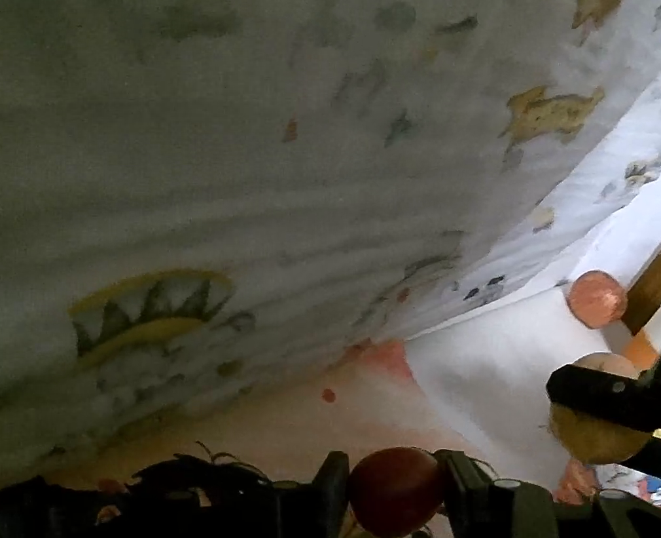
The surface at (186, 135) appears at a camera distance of 7.4 centimeters.
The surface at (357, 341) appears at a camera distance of 18.4 centimeters.
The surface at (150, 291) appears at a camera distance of 9.0 centimeters.
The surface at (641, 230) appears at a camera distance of 48.1 centimeters.
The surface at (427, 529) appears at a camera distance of 18.2 centimeters.
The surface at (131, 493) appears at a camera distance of 14.0 centimeters.
